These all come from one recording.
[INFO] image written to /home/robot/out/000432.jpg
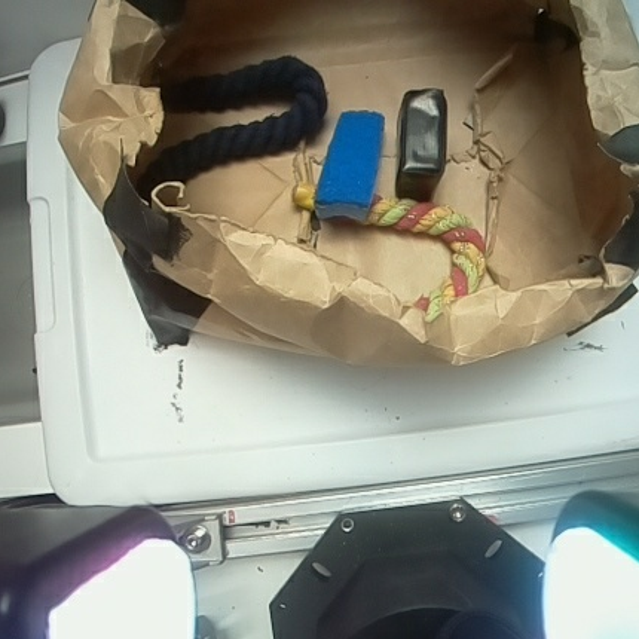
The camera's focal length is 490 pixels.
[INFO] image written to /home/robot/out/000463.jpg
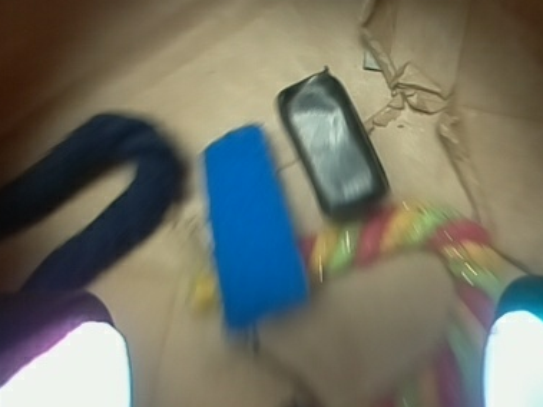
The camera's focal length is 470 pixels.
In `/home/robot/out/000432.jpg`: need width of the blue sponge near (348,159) Best guess: 2.8 cm.
